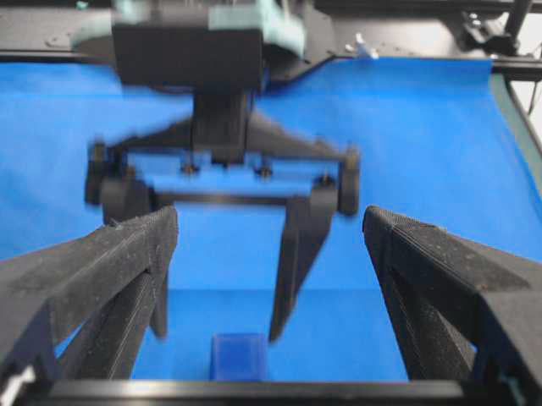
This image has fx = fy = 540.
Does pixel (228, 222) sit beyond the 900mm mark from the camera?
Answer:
no
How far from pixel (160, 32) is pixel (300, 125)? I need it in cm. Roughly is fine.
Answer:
roughly 38cm
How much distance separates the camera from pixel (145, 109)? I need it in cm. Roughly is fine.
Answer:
roughly 60cm
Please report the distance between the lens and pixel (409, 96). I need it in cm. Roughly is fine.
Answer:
roughly 63cm
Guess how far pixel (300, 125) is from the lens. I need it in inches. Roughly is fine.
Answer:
roughly 23in
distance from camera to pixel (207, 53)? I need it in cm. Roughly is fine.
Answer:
roughly 23cm
